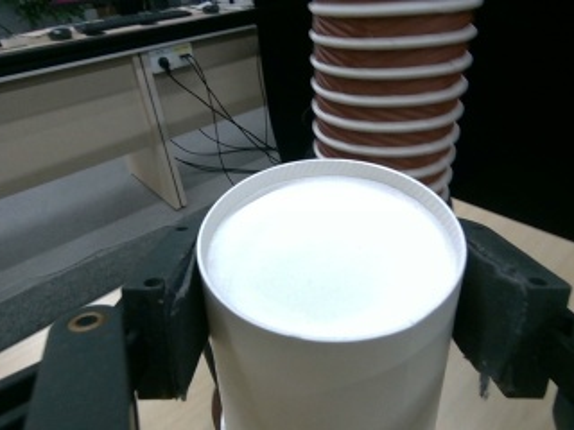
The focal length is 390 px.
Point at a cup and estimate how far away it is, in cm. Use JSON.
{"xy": [332, 244], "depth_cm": 8.6}
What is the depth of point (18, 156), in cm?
133.8
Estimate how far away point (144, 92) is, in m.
1.462
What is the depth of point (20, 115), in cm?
128.5
